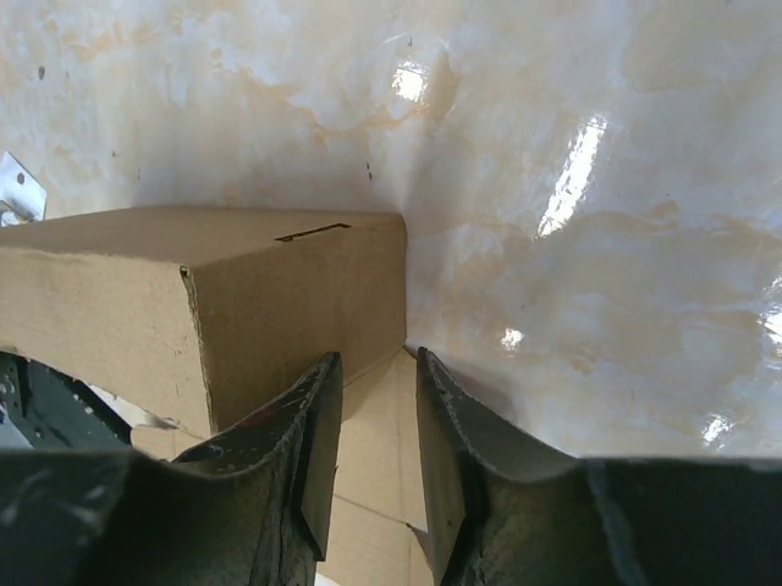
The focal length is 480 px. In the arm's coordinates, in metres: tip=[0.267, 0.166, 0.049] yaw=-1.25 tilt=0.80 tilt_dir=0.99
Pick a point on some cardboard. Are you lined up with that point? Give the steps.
Cardboard: at (193, 311)
Spot straight below the gripper: (435, 327)
Offset right in the image ~ -0.017 m
Offset up in the image ~ 0.027 m
Image right, in the arm's axes = (cos(yaw), sin(yaw)) = (cos(-1.25), sin(-1.25)) = (0.315, -0.949)
Image up, in the arm's axes = (-sin(yaw), cos(yaw)) = (0.949, 0.315)
Move = offset right * image right + offset up * image up = -0.017 * (0.315, -0.949) + 0.027 * (0.949, 0.315) = (0.020, 0.025) m
Goal = tip + move = (0.267, 0.166) + (0.020, 0.025) = (0.287, 0.191) m
Length of the move = sqrt(0.020**2 + 0.025**2) = 0.032 m
Lined up (within 0.02 m)? 0.032 >= 0.02, so no
